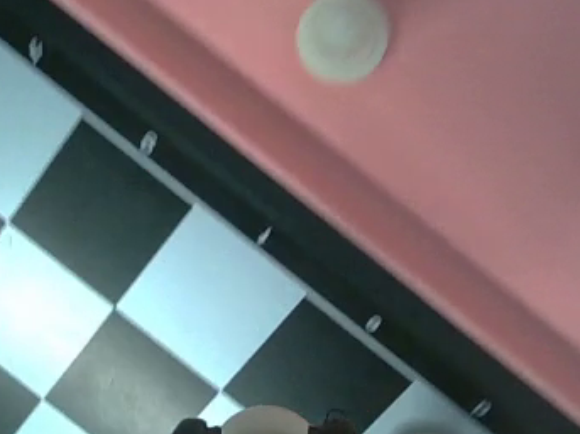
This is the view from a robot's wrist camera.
<question>Range to the point at (180, 379)? Roughly is fine.</question>
<answer>15 cm</answer>
<question>What's the z-distance of the point at (76, 429) from the camera? Roughly is fine.</question>
<answer>16 cm</answer>
<question>does the camera sit more than 7 cm from the point at (381, 201)</question>
<answer>yes</answer>
<question>Camera distance of the point at (357, 164)? Roughly is fine.</question>
<answer>15 cm</answer>
<question>Please tell me the depth of the point at (558, 225) as seen from the camera. Roughly is fine.</question>
<answer>15 cm</answer>
<question>Quick one: depth of the point at (264, 217)? Roughly is fine.</question>
<answer>14 cm</answer>
<question>How far is the point at (550, 421) from me, looking through this camera? Roughly is fine.</question>
<answer>15 cm</answer>
